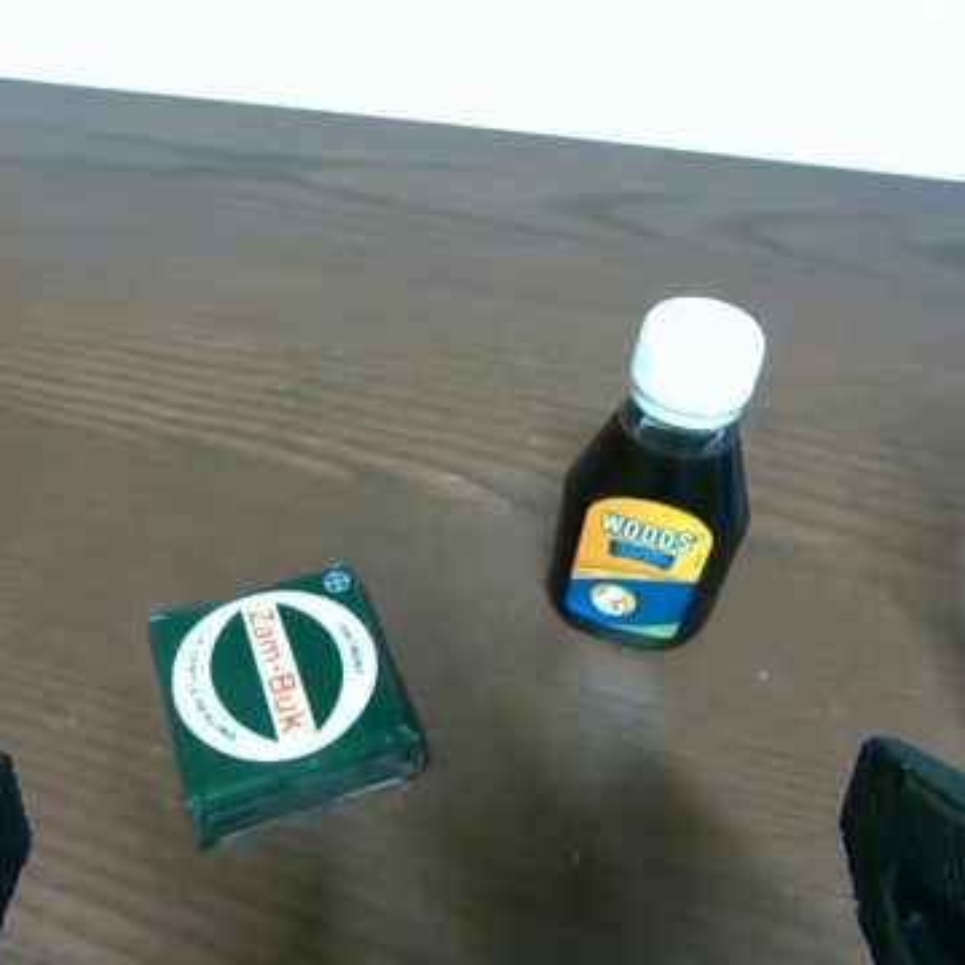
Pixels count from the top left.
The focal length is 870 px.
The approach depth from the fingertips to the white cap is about 139 mm.
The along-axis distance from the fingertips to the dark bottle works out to 141 mm.
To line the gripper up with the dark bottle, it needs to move 66 mm to the right.
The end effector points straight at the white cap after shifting 72 mm to the right and 10 mm up.
